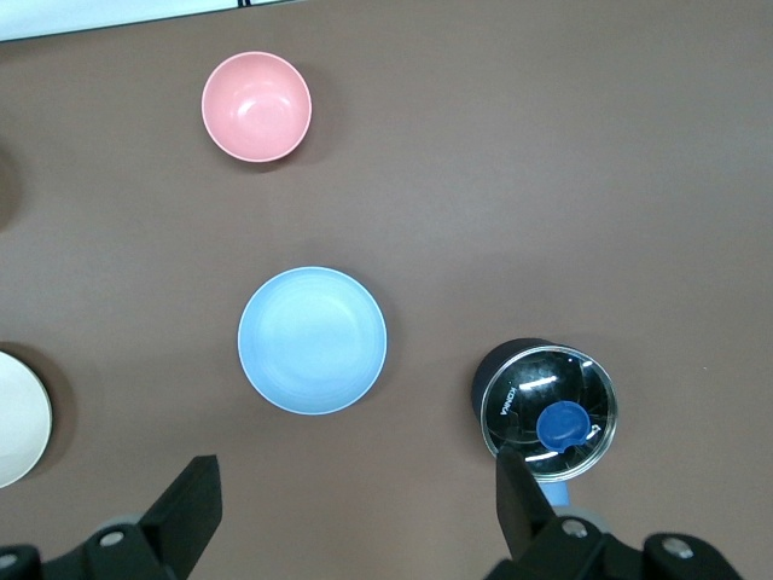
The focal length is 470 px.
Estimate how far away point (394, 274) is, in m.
0.65
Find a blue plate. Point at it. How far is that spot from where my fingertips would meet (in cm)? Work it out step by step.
Where the fingertips would meet: pixel (358, 462), depth ≈ 16.4 cm
Blue plate: pixel (312, 340), depth ≈ 65.3 cm
Forward = object depth − fingertip depth = 65.3 − 16.4 = 48.9 cm
Right of the fingertips ≈ -9.7 cm
Down from the fingertips ≈ 0.8 cm
Total distance = √(forward² + right² + down²) = √(48.9² + (-9.7)² + 0.8²) = 49.9 cm
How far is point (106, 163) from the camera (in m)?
0.64
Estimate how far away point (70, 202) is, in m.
0.64
